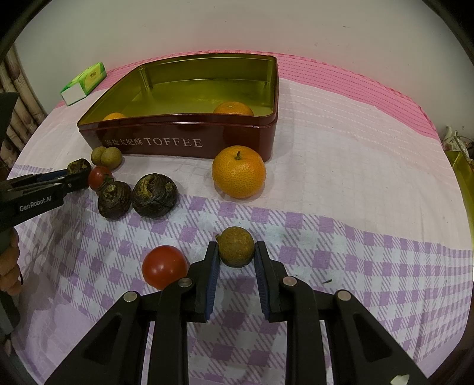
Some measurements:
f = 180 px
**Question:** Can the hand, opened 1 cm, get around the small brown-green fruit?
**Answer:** No

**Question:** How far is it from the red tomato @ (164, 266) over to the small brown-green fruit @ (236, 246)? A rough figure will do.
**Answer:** Approximately 5 cm

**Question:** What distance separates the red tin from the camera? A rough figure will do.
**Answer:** Approximately 15 cm

